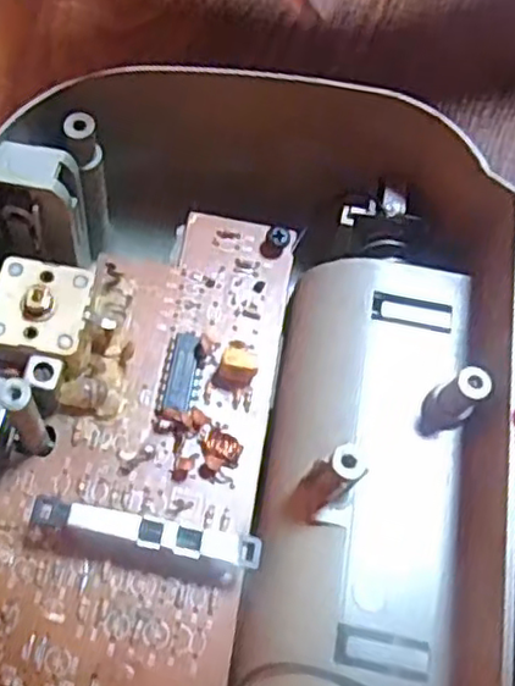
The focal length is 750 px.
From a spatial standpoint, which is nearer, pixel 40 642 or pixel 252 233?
pixel 40 642

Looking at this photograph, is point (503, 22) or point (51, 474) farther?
point (503, 22)

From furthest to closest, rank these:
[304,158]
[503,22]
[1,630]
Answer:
[503,22] > [304,158] > [1,630]

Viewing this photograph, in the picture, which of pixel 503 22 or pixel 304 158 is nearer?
pixel 304 158

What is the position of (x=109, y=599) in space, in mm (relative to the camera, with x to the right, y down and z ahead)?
(-31, 53, 151)

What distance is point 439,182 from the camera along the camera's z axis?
0.180 meters

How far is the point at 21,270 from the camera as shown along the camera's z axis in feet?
0.536

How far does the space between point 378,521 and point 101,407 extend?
6.3 cm

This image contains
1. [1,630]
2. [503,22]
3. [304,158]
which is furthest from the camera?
[503,22]

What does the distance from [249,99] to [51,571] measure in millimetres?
112

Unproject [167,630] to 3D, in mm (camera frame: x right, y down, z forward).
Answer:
(-18, 58, 150)

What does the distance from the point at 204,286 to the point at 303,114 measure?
0.147 feet

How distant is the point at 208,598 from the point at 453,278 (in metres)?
0.087

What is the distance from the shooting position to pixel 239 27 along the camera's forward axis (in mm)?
252

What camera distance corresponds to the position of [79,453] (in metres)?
0.162

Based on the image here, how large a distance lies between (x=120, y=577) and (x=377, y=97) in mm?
117

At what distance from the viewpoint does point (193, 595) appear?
0.505 feet

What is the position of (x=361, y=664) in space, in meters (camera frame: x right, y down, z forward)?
(0.018, 0.058, 0.140)

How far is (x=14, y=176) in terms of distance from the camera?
153 millimetres

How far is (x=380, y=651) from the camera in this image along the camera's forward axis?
141 millimetres

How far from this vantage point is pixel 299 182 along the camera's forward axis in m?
0.191

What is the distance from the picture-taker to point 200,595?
6.07 inches

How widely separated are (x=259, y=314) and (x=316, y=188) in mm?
36
